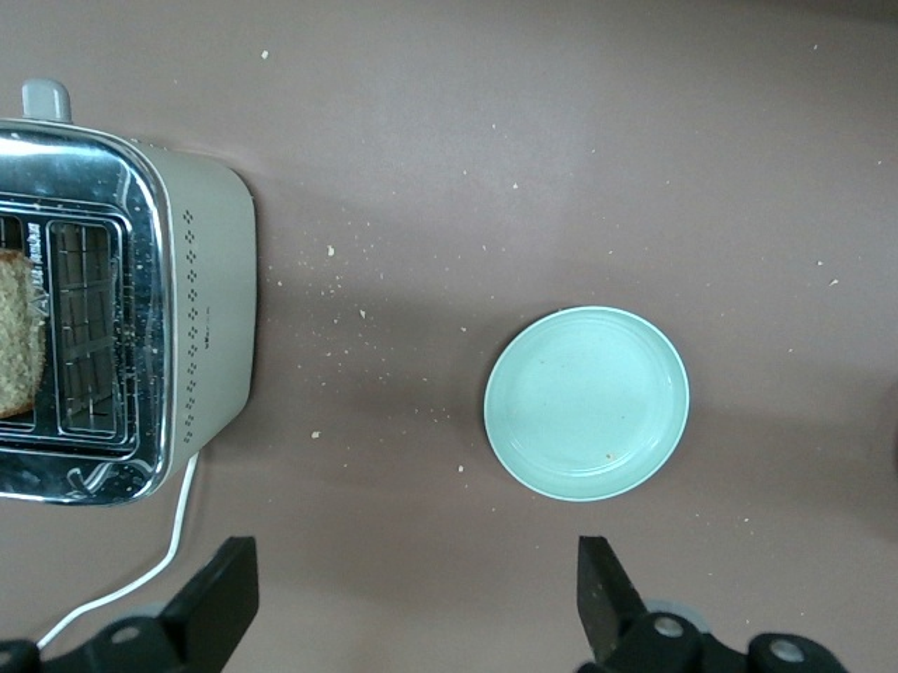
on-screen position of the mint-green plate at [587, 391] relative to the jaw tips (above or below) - Above.
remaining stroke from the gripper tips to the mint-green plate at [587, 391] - 0.372 m.
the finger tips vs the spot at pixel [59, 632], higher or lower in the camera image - Higher.
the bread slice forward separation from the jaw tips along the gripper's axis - 0.180 m.
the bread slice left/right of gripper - Left.
